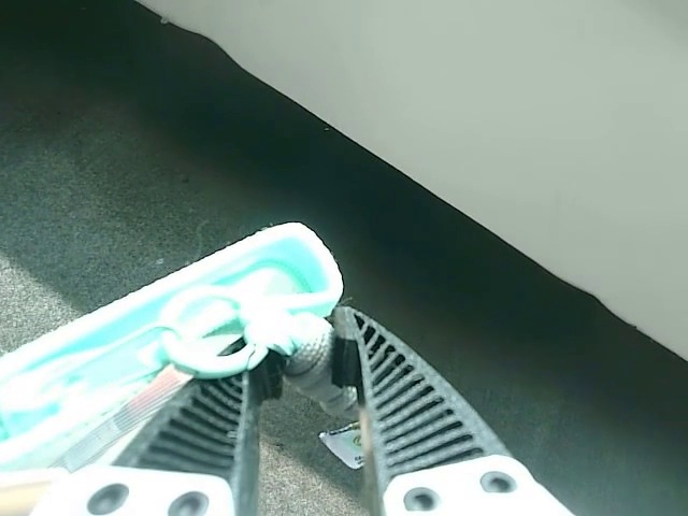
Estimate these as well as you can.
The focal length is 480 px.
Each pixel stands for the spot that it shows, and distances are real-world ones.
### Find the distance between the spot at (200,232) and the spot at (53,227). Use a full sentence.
The spot at (200,232) and the spot at (53,227) are 0.080 meters apart.

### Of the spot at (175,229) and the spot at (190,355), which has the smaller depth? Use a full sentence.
Comparing how far the spot at (175,229) and the spot at (190,355) are from the camera, the nearer is the spot at (190,355).

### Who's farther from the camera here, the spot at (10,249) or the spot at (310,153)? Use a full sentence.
For the spot at (10,249) versus the spot at (310,153), the deeper object is the spot at (310,153).

